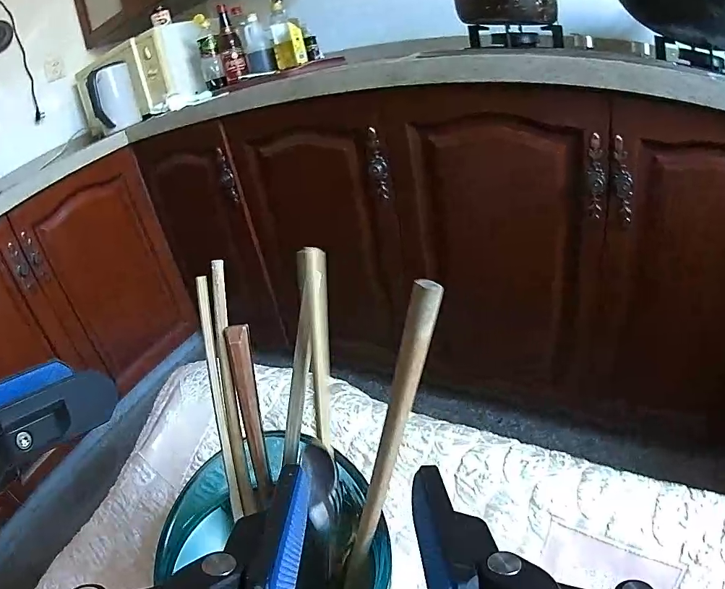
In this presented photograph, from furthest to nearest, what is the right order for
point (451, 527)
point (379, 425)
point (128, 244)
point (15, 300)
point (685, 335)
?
point (128, 244) → point (15, 300) → point (685, 335) → point (379, 425) → point (451, 527)

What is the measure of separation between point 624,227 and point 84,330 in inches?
50.77

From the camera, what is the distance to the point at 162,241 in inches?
49.93

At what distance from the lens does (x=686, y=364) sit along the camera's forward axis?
0.701 metres

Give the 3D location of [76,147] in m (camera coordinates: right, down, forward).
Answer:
(-0.969, -0.556, 1.266)

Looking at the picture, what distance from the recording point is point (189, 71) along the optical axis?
4.016 feet

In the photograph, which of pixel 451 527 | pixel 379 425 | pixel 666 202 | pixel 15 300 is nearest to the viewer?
pixel 451 527

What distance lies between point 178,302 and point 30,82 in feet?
3.485

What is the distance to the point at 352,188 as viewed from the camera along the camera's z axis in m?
0.888

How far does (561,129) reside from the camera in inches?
24.87

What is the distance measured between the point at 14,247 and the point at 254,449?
1.055 metres

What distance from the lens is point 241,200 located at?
3.421 feet

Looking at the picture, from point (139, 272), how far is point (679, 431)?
1.473m

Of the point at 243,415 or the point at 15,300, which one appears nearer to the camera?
the point at 243,415

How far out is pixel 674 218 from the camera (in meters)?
0.598

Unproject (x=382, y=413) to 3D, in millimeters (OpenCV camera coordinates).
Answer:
(15, 89, 328)

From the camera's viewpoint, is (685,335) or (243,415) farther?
(685,335)

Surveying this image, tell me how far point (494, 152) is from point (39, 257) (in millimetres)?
1064

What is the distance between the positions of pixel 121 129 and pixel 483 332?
1.147 m

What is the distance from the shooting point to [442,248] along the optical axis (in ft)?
2.846

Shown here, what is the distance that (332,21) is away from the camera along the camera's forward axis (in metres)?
1.231

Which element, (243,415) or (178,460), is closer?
(243,415)

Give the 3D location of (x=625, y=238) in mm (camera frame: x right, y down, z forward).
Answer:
(443, -111, 664)
